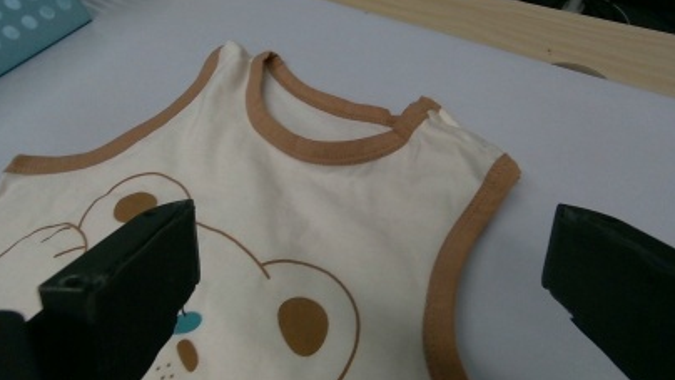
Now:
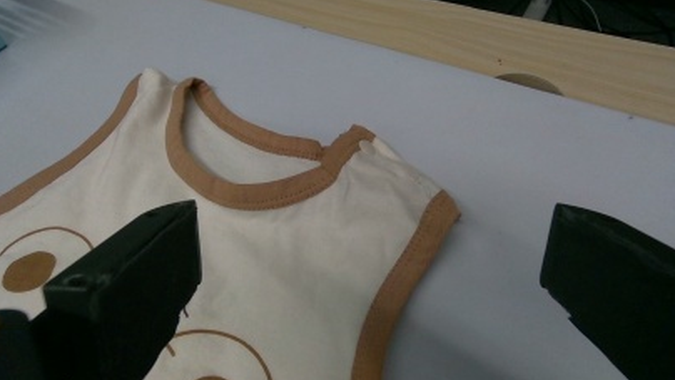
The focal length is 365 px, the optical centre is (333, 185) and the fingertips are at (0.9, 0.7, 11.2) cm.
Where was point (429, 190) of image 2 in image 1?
[494, 153]
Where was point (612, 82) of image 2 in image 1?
[659, 72]
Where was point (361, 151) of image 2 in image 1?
[430, 119]
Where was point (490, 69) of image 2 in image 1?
[542, 57]
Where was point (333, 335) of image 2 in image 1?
[408, 269]
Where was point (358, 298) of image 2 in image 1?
[429, 241]
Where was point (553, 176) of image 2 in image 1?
[605, 149]
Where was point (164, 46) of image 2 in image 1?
[237, 23]
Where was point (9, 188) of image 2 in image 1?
[110, 139]
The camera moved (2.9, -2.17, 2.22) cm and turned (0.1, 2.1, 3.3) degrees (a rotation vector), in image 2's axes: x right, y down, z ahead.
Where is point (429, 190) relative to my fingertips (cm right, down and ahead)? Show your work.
Same point in image 1: (494, 153)
Lens distortion: small
Without the rotation = (494, 153) rotated by (-0.1, -2.1, -3.3) degrees = (476, 145)
Shift in x = 476 - 429 = 47 px
Pixels from centre = 476 - 333 = 143 px
Depth = (focal length * move right - pixels from centre * move ahead) / shift = (365 * 2.9 - 143 * 2.22) / 47 = (1058.5 - 317.46) / 47 = 741.04 / 47 = 15.8 cm
Right of the camera = (x - centre x) * depth / focal length = (429 - 333) * 15.8 / 365 = 4.2 cm
Down from the camera = (y - centre y) * depth / focal length = (190 - 185) * 15.8 / 365 = 0.2 cm
Offset = (right, down, depth) - fingertips = (4.2, 0.2, 15.8) - (0.9, 0.7, 11.2) = (3.3, -0.5, 4.6) cm
Is that point where the fingertips would close? no
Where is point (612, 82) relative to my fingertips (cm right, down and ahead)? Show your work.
Same point in image 1: (659, 72)
Lens distortion: small
Without the rotation = (659, 72) rotated by (-0.1, -2.1, -3.3) degrees = (629, 59)
Shift in y = 59 - 82 = -23 px
Pixels from centre = 59 - 185 = -126 px
Depth = (focal length * move down - pixels from centre * move ahead) / shift = (365 * (-2.17) - (-126) * 2.22) / (-23) = (-792.05 - (-279.72)) / (-23) = -512.33 / (-23) = 22.3 cm
Right of the camera ~ 17.2 cm
Down from the camera ~ -6.4 cm
Offset = (right, down, depth) - fingertips = (17.2, -6.4, 22.3) - (0.9, 0.7, 11.2) = (16.3, -7.1, 11.1) cm
Is that point where the fingertips would close? no
